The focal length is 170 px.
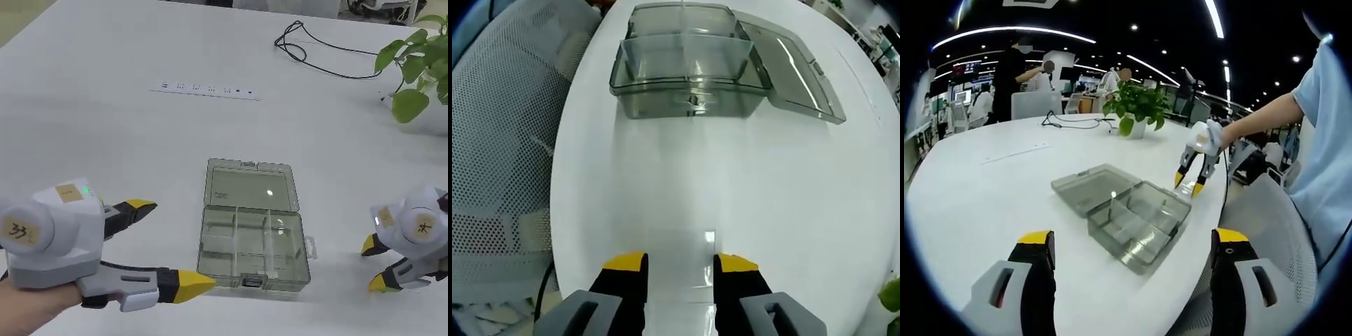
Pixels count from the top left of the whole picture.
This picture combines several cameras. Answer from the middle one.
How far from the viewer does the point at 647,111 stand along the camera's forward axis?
0.434ft

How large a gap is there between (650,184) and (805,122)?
0.175 metres

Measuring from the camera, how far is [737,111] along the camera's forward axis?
13.3 centimetres

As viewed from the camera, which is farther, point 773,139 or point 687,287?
point 773,139

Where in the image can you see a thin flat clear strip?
(709,252)

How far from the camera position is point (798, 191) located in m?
0.127

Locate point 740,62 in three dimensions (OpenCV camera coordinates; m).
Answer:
(0.060, -0.101, 0.132)

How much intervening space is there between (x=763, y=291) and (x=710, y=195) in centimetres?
8.3

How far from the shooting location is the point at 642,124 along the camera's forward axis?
0.144m

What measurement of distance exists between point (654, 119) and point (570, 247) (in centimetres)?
13.5

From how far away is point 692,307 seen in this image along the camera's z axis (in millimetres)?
105

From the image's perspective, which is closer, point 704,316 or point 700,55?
point 704,316

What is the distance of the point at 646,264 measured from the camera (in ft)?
0.299

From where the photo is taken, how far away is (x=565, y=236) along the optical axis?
0.396ft

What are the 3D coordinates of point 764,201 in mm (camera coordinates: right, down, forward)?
(73, 27, 126)

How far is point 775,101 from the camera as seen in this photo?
10.8 centimetres

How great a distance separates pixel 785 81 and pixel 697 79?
0.090 metres
